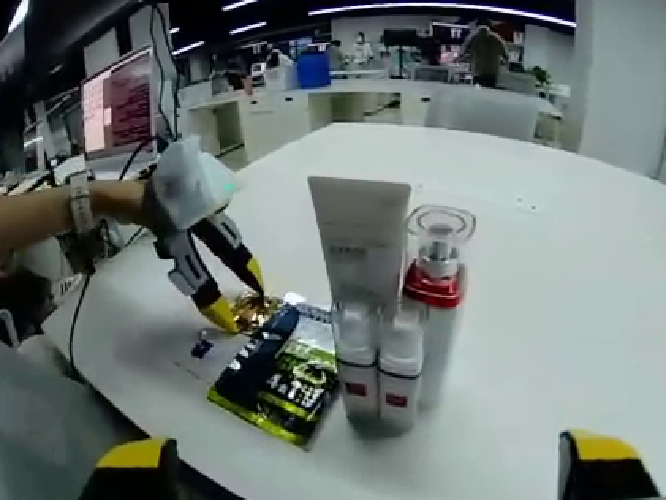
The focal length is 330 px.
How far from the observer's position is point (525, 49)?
4.108 metres

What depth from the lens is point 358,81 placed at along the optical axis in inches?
121.12

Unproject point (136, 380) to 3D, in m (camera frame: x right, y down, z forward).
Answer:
(-0.223, 0.135, 0.303)

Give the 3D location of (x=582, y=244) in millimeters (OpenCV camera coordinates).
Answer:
(399, -22, 428)

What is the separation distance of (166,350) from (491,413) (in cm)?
34.4

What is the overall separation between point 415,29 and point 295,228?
5725 millimetres

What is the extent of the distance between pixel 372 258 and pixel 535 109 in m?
1.154

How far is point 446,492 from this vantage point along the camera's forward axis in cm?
18.2

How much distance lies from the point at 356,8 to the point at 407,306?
633.7 centimetres

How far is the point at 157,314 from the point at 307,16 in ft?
20.411

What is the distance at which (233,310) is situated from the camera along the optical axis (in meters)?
0.382

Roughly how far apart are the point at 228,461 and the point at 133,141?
631mm

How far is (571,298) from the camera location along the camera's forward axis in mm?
332

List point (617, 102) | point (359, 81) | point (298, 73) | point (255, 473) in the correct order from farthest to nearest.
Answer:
point (359, 81) > point (298, 73) > point (617, 102) > point (255, 473)

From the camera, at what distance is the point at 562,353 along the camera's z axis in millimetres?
268

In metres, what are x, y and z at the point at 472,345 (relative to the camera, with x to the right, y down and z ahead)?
(0.137, 0.093, 0.298)

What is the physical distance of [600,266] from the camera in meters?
0.377

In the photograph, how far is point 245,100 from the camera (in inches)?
112.77

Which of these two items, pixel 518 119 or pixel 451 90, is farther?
pixel 451 90

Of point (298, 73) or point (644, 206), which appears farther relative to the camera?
point (298, 73)

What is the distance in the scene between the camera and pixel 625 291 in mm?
325

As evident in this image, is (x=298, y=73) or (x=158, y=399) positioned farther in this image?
(x=298, y=73)

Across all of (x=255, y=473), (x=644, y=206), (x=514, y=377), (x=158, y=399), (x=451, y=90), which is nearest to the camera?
(x=255, y=473)
